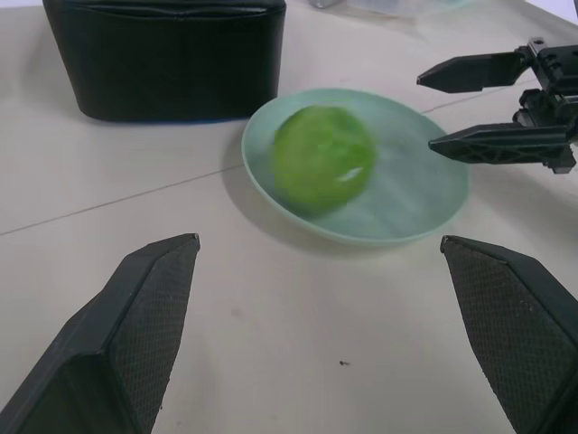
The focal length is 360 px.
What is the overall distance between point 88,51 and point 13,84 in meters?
0.145

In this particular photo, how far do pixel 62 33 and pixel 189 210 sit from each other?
16.6cm

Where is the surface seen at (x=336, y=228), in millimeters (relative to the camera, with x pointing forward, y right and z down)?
(263, 35, 7)

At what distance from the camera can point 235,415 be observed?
181 millimetres

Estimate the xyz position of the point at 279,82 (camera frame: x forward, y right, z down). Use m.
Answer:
(0.403, -0.011, -0.154)

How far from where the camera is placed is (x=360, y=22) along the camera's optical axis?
546mm

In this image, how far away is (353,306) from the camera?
0.751 ft

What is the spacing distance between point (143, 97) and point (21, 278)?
0.571ft

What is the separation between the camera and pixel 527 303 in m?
0.067

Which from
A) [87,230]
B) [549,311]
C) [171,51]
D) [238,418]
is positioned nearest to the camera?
[549,311]

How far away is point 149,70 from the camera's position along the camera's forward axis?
29.5cm

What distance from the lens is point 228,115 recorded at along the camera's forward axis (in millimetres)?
343

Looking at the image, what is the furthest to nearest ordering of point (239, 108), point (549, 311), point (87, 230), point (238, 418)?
point (239, 108) → point (87, 230) → point (238, 418) → point (549, 311)

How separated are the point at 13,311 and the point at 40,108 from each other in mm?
219

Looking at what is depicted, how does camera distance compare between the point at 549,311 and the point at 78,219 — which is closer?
the point at 549,311

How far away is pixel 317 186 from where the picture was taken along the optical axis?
248 mm

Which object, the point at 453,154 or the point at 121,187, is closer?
the point at 453,154

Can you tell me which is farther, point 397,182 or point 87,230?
point 397,182

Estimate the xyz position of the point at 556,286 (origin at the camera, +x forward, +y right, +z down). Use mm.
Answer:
(69, 53, 13)

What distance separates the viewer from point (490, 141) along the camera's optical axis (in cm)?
21.6

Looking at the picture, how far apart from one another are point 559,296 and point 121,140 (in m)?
0.333

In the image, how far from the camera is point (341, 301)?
0.757 feet

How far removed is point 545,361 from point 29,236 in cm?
28.9
